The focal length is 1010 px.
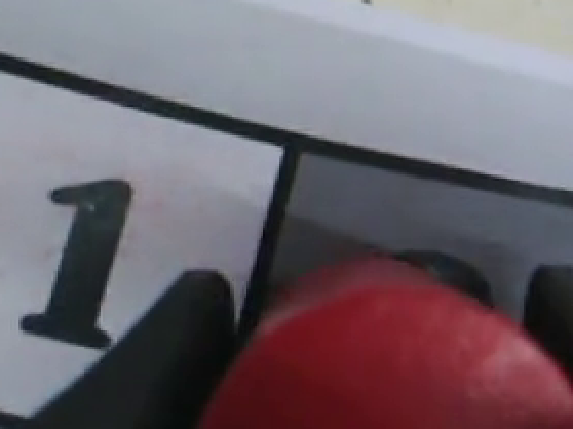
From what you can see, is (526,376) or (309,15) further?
(309,15)

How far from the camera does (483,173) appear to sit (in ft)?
0.46

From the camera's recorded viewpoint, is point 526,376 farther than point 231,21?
No

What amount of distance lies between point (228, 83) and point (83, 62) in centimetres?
2.0

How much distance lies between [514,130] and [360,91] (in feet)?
0.07

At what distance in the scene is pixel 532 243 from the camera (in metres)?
0.14

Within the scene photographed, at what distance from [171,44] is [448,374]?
0.07 m

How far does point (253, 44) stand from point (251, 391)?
0.217ft

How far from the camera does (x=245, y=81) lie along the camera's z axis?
14.0 cm

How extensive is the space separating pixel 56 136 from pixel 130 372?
5.8 centimetres

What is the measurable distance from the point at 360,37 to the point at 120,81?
0.03 meters

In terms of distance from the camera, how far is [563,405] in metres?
0.09

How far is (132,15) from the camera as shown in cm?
14.0

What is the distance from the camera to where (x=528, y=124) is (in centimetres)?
13.9

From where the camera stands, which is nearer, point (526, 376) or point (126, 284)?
point (526, 376)

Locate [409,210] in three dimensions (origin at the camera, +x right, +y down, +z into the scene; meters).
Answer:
(0.017, -0.001, 0.140)

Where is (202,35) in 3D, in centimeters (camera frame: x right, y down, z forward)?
(-1.2, -2.5, 14.0)

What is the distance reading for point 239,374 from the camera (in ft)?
0.29

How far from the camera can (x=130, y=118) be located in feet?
0.46

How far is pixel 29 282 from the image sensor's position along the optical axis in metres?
0.14

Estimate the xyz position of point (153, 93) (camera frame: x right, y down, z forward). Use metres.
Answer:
(-0.019, -0.017, 0.141)
